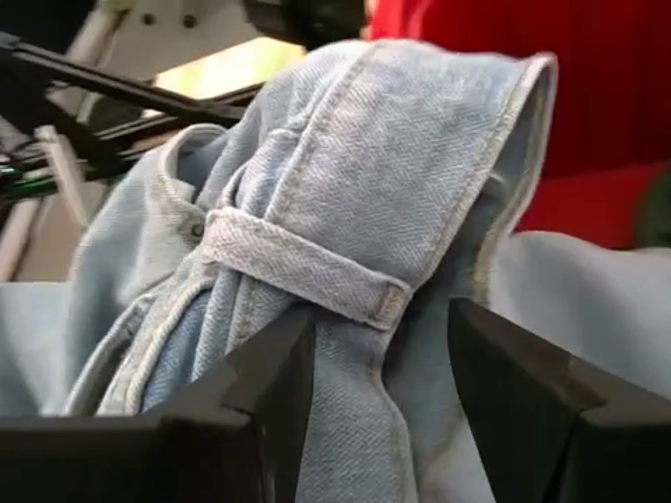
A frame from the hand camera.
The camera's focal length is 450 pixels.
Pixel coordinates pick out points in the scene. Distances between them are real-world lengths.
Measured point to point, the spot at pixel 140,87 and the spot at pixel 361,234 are 0.503 metres apart.
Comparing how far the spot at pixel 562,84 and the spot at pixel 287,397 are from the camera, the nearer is the spot at pixel 287,397.
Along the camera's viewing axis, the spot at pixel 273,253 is 0.102 metres out.
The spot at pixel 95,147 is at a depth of 0.597 metres.
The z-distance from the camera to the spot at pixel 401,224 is 0.105 metres.
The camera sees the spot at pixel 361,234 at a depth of 0.105 metres.
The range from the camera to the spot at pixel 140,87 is 0.514 metres.
